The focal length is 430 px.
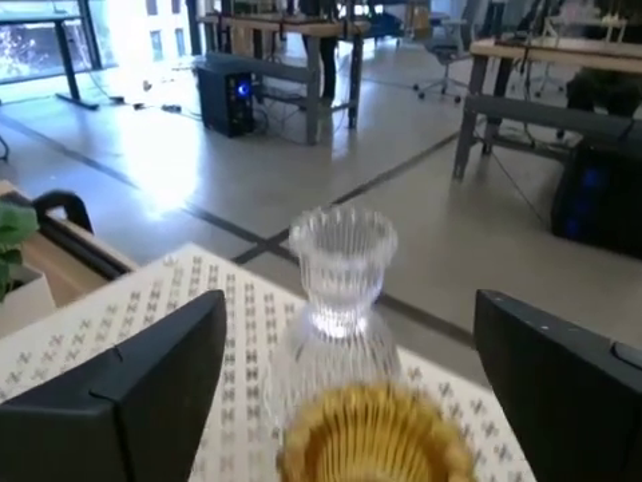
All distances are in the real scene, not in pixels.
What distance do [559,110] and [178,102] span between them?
3187mm

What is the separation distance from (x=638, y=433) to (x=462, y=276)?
2004 mm

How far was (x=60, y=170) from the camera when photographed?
2792 millimetres

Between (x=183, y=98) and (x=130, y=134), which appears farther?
(x=183, y=98)

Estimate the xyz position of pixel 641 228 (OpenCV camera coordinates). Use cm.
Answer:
(151.7, -6.0, 204.2)

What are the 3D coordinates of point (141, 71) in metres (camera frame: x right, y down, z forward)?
(-2.007, -1.887, 4.791)

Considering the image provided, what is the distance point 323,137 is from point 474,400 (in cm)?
339.1

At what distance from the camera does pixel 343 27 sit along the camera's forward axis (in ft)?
10.272

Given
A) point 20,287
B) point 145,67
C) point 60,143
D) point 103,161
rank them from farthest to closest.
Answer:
1. point 145,67
2. point 60,143
3. point 103,161
4. point 20,287

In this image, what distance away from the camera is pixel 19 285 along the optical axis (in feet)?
1.191

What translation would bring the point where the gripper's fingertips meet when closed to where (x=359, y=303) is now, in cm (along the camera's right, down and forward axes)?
(0.4, 0.5, 4.7)

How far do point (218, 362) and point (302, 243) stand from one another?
6.4 cm

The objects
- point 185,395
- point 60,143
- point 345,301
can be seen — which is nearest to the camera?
point 185,395

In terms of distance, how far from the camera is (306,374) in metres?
0.180

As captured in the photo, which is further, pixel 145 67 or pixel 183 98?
pixel 145 67

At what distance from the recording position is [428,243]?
219.5 cm

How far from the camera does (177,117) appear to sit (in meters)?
3.828

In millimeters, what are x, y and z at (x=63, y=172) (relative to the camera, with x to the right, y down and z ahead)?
(-1664, -445, 2774)

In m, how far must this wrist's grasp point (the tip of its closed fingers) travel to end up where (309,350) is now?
0.074

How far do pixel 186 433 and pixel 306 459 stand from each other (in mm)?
25

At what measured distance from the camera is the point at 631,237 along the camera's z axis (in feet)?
6.841

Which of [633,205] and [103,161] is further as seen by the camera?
[103,161]

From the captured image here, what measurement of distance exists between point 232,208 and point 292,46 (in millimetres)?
1809

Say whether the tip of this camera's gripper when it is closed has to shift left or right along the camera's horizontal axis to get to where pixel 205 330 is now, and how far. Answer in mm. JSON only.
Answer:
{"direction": "left", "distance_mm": 33}

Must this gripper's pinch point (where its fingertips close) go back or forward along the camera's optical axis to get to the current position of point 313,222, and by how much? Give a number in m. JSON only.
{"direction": "forward", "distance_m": 0.050}

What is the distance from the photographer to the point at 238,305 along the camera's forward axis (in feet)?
0.837

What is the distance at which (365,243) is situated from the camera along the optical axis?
0.499ft
